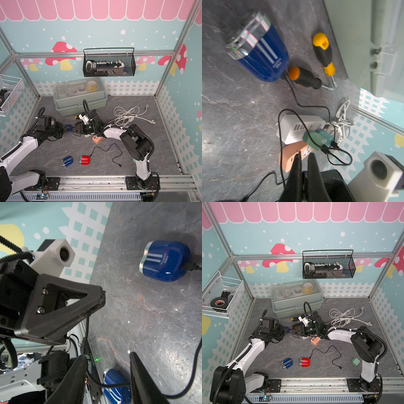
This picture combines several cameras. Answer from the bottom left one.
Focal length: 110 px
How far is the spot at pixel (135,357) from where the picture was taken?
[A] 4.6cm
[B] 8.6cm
[B]
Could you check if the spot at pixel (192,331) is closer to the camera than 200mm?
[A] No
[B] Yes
[B]
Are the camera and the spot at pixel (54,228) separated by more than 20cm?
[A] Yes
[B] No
[A]
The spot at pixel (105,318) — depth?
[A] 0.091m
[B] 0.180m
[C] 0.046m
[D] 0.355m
[D]
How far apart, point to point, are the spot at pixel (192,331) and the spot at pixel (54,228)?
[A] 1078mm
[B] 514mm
[B]
